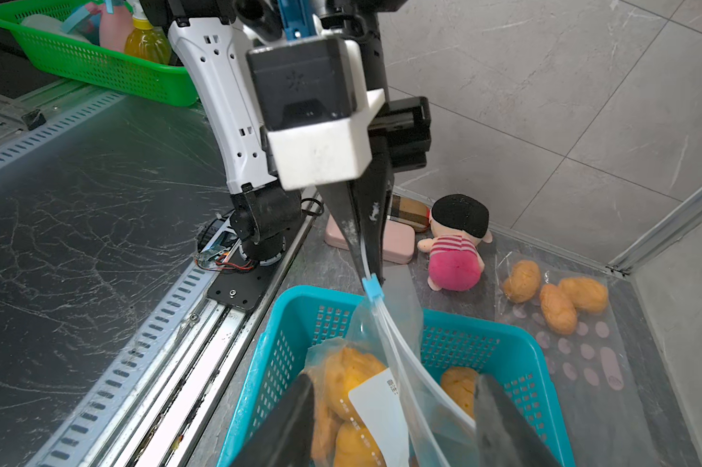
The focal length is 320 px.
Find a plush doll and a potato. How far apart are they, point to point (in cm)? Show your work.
Plush doll: pixel (459, 216), depth ≈ 60.7 cm
Potato: pixel (523, 282), depth ≈ 58.1 cm
Difference across the image ≈ 15.6 cm
Depth difference = 60.7 - 58.1 = 2.6 cm
Distance = √(difference across the image² + depth difference²) = √(15.6² + 2.6²) = 15.8 cm
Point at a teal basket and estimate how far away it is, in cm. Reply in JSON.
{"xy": [494, 348], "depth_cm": 45.1}
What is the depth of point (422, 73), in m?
0.627
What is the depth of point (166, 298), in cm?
44.8
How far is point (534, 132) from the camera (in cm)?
65.0
